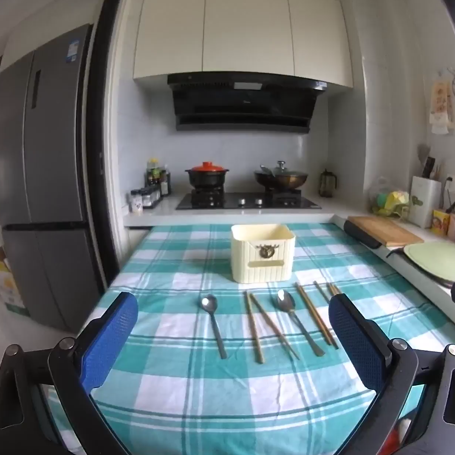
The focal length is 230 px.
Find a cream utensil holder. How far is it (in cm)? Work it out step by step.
Position in the image: (261, 249)
Endpoints: (231, 253), (293, 253)
Size in the image = 293 - 231 = 62 px
Actual size ≈ 16.3 cm
Depth = focal length * actual size / size in the image = 230 * 16.3 / 62 = 60.5 cm
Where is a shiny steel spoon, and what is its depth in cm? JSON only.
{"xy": [208, 302], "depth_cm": 49.7}
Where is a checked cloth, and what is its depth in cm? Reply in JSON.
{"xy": [171, 399], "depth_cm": 26.7}
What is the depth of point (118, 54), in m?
0.710
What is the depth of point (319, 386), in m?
0.285
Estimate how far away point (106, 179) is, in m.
0.877
